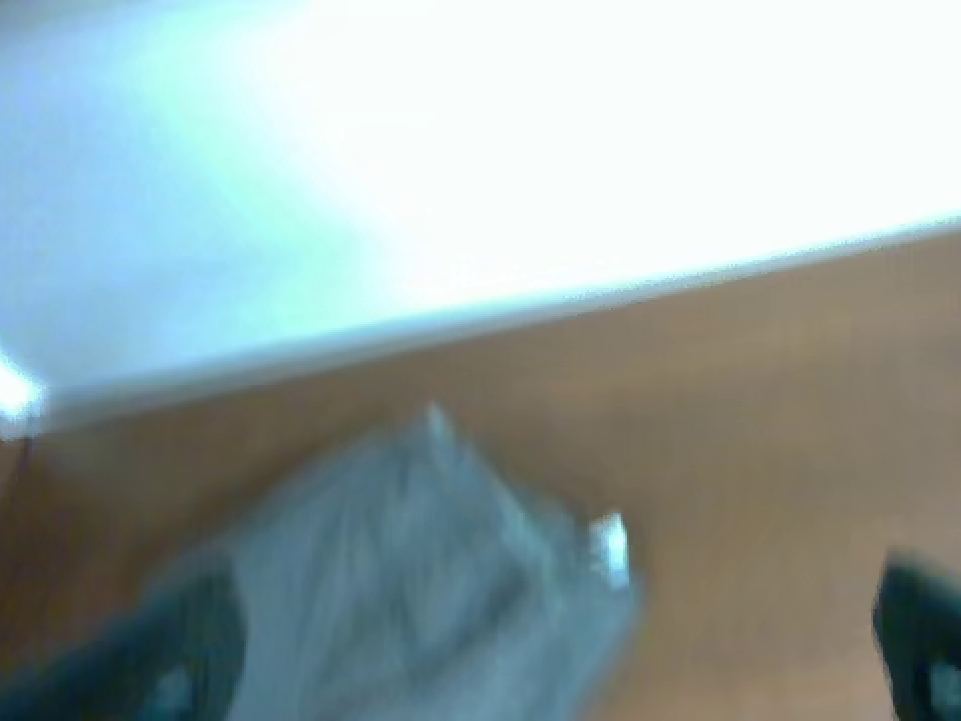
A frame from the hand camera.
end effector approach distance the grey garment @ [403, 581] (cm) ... 27
